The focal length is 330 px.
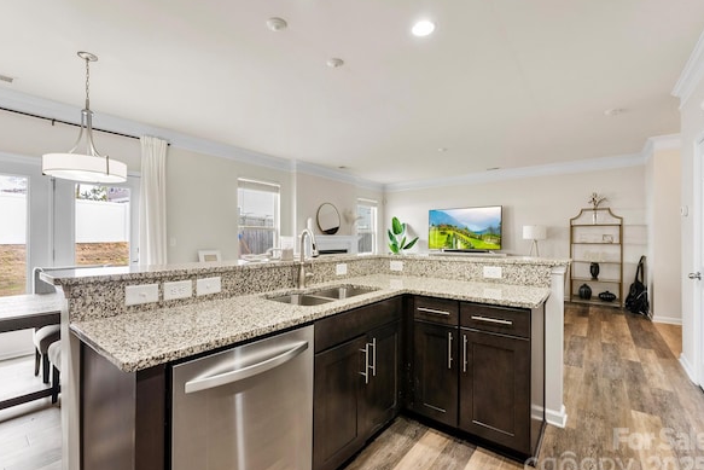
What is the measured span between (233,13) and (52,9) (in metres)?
1.14

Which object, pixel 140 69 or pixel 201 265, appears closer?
pixel 201 265

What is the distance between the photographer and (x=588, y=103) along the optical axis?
137 inches

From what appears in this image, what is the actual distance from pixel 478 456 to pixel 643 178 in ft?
20.3

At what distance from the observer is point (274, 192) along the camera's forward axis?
6092 mm

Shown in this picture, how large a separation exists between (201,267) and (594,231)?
6.92 metres

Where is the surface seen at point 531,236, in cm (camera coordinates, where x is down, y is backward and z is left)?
(3, -620, -342)

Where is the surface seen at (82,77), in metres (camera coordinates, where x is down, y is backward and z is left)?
(-1.41, -2.96, 2.43)

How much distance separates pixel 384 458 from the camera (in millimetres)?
1858

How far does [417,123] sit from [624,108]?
7.36 ft

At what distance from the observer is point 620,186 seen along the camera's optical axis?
5890 mm

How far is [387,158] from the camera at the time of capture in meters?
5.98

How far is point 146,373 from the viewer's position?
100 cm

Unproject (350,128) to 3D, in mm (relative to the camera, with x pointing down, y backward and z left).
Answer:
(-1400, -4333, 16)

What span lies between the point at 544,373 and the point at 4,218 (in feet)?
16.8

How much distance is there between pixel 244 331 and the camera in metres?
1.26

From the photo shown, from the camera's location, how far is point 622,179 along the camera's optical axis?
5.87m

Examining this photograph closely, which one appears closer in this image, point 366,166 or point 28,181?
point 28,181

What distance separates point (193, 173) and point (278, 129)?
1488 millimetres

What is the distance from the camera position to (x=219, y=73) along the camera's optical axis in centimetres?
288

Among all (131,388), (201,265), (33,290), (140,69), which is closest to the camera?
(131,388)

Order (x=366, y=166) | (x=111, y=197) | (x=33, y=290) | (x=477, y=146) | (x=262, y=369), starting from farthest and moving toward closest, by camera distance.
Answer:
1. (x=366, y=166)
2. (x=477, y=146)
3. (x=111, y=197)
4. (x=33, y=290)
5. (x=262, y=369)

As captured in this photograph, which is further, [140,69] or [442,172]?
[442,172]
